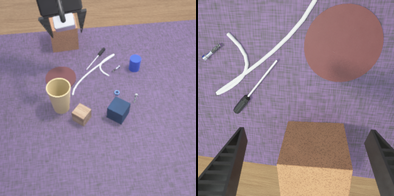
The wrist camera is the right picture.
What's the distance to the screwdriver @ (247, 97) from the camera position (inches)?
11.6 in
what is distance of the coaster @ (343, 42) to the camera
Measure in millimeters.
245 mm
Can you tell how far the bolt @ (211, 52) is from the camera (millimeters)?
268 mm
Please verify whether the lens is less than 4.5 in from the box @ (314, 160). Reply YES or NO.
NO
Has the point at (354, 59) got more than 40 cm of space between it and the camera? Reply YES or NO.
NO
